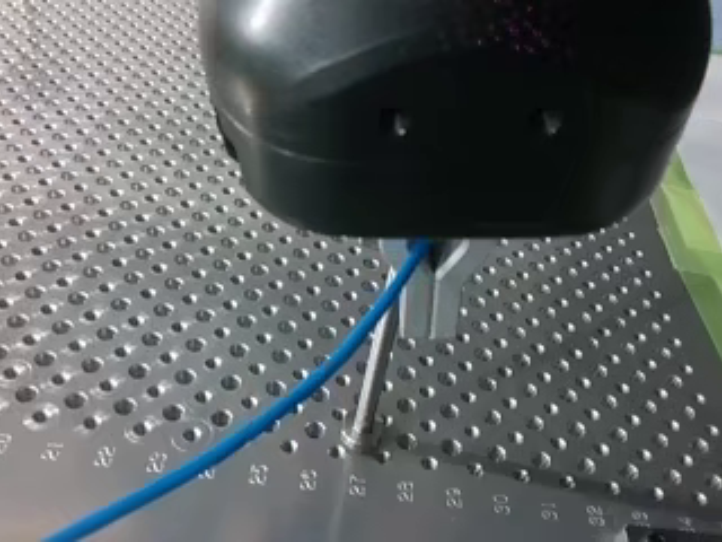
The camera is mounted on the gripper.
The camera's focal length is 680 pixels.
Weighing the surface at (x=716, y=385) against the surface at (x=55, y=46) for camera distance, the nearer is the surface at (x=716, y=385).
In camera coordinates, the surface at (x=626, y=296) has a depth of 39.9 centimetres.
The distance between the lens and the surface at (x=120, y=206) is 39.4 centimetres.
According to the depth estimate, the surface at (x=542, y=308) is 38.0 centimetres from the camera.
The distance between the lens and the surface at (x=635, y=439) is 31.5 centimetres.
